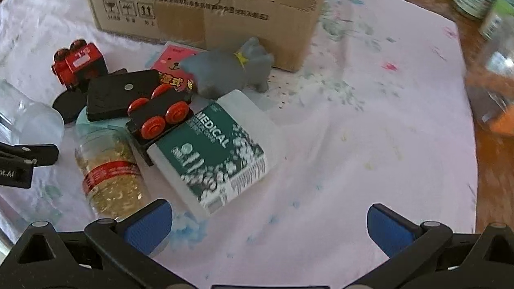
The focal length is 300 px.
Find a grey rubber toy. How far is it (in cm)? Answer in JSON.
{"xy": [218, 72], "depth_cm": 24.1}
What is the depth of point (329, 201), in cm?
22.9
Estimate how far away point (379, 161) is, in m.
0.253
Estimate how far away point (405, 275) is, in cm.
6.0
